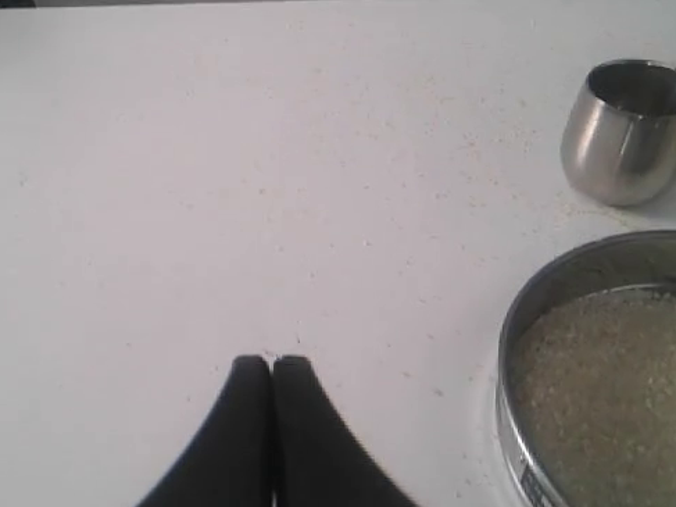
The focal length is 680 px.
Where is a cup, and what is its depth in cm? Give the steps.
Location: (633, 122)
Endpoints: (607, 204), (655, 61)
Size in pixels = √((655 − 607)² + (204 − 61)²) = 151 px
Actual size ≈ 9.3 cm
Distance = focal length × actual size / size in pixels = 680 × 9.3 / 151 = 41.9 cm
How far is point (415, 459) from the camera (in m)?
0.330
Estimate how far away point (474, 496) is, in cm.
31.5
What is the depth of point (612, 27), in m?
0.616
